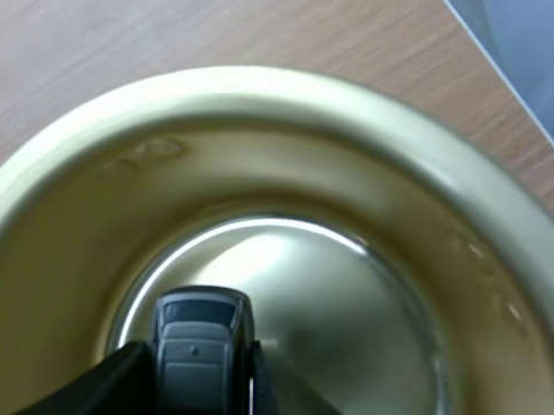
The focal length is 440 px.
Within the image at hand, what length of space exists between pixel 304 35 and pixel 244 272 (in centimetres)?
8.6

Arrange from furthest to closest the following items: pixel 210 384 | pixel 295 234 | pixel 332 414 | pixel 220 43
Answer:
pixel 220 43
pixel 295 234
pixel 210 384
pixel 332 414

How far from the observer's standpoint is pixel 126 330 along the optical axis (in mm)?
154

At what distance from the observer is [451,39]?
150mm

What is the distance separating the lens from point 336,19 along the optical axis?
0.159 meters

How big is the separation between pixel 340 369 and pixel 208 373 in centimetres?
6.0

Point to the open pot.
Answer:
[22,255]

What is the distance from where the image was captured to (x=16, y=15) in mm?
191

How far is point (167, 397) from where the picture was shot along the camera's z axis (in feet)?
0.309

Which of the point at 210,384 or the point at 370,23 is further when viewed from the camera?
the point at 370,23

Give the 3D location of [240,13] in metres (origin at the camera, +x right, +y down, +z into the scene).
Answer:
(-0.014, -0.072, 0.167)

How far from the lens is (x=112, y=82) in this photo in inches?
6.98

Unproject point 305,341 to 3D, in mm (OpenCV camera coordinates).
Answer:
(9, 45, 144)

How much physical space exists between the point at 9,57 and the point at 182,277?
127mm

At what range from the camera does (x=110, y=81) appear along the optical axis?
0.582ft

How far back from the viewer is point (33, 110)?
183 mm

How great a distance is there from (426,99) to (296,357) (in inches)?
3.75

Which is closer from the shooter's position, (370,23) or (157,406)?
(157,406)
